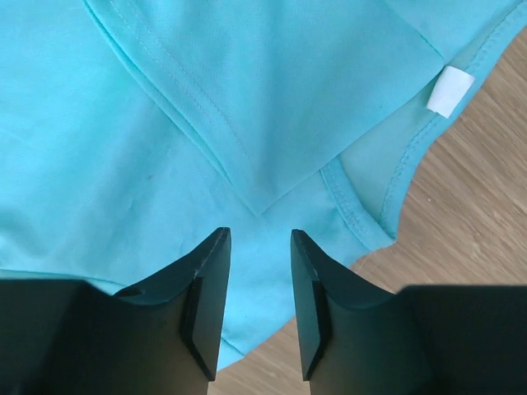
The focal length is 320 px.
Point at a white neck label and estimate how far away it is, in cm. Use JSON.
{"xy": [449, 91], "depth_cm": 18.1}
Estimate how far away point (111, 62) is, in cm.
18.0
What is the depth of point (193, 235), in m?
0.212
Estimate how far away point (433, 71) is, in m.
0.186
